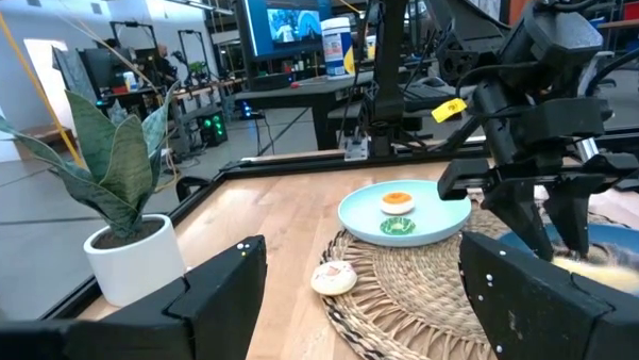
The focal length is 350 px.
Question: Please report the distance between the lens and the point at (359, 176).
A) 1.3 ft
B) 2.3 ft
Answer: B)

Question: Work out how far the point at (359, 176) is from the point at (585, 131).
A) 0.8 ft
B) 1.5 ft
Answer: B)

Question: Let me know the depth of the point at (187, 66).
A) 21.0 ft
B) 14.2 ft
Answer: B)

